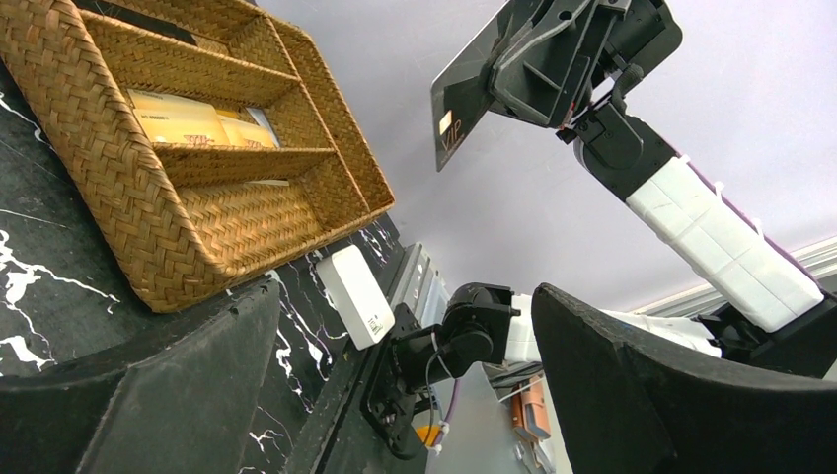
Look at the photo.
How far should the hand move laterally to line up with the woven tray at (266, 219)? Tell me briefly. Maybe 0.13 m to the left.
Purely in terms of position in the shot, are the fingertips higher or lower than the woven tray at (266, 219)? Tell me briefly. In the shot, the fingertips appear lower than the woven tray at (266, 219).
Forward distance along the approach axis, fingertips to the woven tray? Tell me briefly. 0.19 m ahead.
